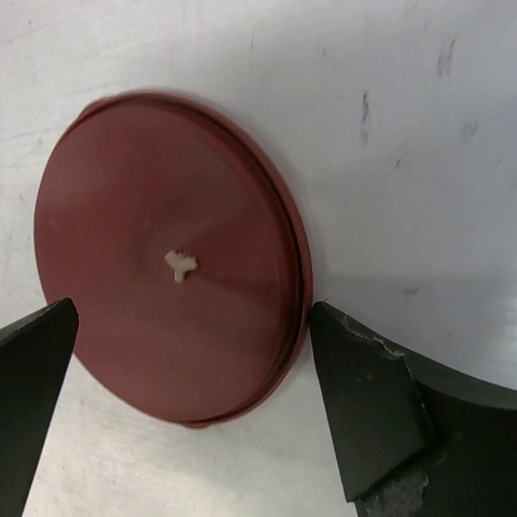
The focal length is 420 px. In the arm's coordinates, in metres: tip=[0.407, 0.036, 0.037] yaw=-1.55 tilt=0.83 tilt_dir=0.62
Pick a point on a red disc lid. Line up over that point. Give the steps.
Red disc lid: at (170, 234)
Going straight down, the gripper lands at: (211, 301)
Offset right in the image ≈ -0.017 m
Offset up in the image ≈ 0.024 m
Image right, in the arm's axes = (cos(yaw), sin(yaw)) = (cos(-1.55), sin(-1.55)) = (0.021, -1.000)
Image up, in the arm's axes = (-sin(yaw), cos(yaw)) = (1.000, 0.021)
Move = offset right * image right + offset up * image up = -0.017 * (0.021, -1.000) + 0.024 * (1.000, 0.021) = (0.024, 0.018) m
New position = tip + move = (0.407, 0.036) + (0.024, 0.018) = (0.431, 0.054) m
Distance to move = sqrt(0.024^2 + 0.018^2) = 0.030 m
Lined up before moving (within 0.02 m)? 0.030 >= 0.02, so no
